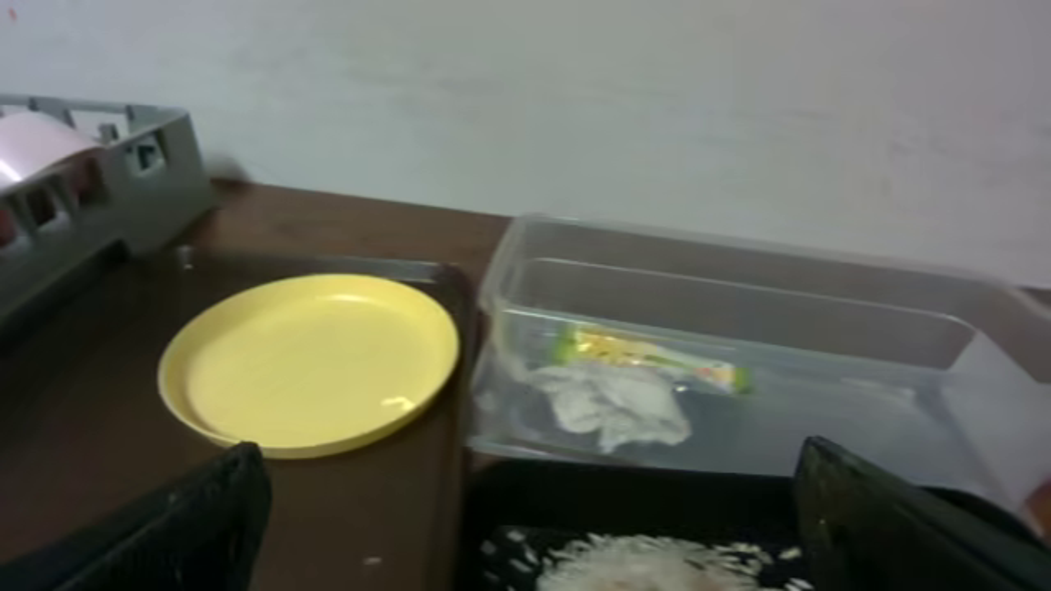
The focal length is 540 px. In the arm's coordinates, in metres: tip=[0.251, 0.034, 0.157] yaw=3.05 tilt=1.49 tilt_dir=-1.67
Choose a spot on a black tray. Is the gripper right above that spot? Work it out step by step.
Black tray: at (96, 445)
Where the gripper would land: below the image
Error right in the image ≈ -0.231 m
Error up in the image ≈ 0.150 m
Image right, in the arm's axes = (cos(yaw), sin(yaw)) = (cos(3.05), sin(3.05)) = (-0.996, 0.091)
Image up, in the arm's axes = (-sin(yaw), cos(yaw)) = (-0.091, -0.996)
Move = error right × image right + error up × image up = -0.231 × (-0.996, 0.091) + 0.150 × (-0.091, -0.996) = (0.216, -0.170) m
New position = tip + move = (0.251, 0.034) + (0.216, -0.170) = (0.467, -0.136) m
Length of the move = √(0.216² + (-0.170)²) = 0.275 m
Lined up (within 0.02 m)? 0.275 ≥ 0.02, so no
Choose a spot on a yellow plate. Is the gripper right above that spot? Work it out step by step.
Yellow plate: at (312, 361)
Where the gripper would land: below the image
Error right in the image ≈ -0.137 m
Error up in the image ≈ 0.231 m
Image right, in the arm's axes = (cos(yaw), sin(yaw)) = (cos(3.05), sin(3.05)) = (-0.996, 0.091)
Image up, in the arm's axes = (-sin(yaw), cos(yaw)) = (-0.091, -0.996)
Move = error right × image right + error up × image up = -0.137 × (-0.996, 0.091) + 0.231 × (-0.091, -0.996) = (0.115, -0.243) m
New position = tip + move = (0.251, 0.034) + (0.115, -0.243) = (0.366, -0.209) m
Length of the move = √(0.115² + (-0.243)²) = 0.269 m
Lined up (within 0.02 m)? 0.269 ≥ 0.02, so no
